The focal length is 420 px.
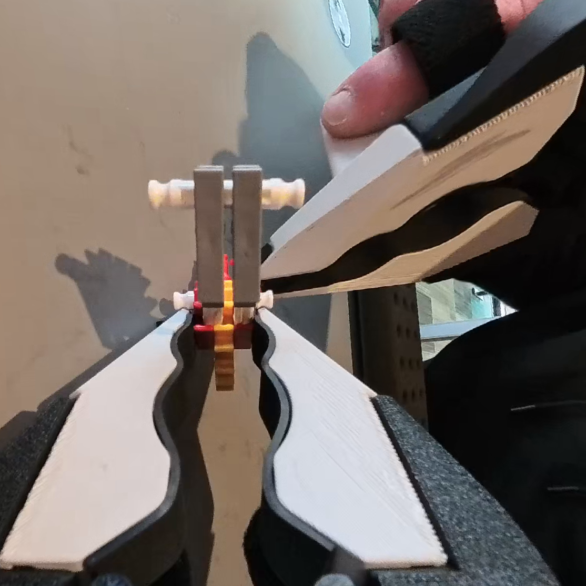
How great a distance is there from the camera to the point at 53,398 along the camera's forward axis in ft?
0.331

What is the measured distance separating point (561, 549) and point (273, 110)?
340 millimetres

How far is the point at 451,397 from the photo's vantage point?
40.9cm

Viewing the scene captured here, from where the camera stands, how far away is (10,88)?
110mm

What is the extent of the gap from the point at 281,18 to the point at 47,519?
274 millimetres

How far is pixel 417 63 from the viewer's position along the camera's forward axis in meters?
0.142

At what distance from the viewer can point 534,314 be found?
0.414 meters

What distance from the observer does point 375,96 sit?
147 mm

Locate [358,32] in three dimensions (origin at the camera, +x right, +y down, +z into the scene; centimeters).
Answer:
(4.4, -19.6, 38.1)

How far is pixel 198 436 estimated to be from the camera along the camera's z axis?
145mm

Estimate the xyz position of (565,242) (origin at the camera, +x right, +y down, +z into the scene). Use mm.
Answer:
(211, -32, 387)

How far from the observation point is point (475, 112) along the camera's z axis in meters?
0.124

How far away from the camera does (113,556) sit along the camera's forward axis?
0.055 metres

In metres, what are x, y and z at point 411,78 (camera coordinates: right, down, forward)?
(0.032, -0.060, 0.143)
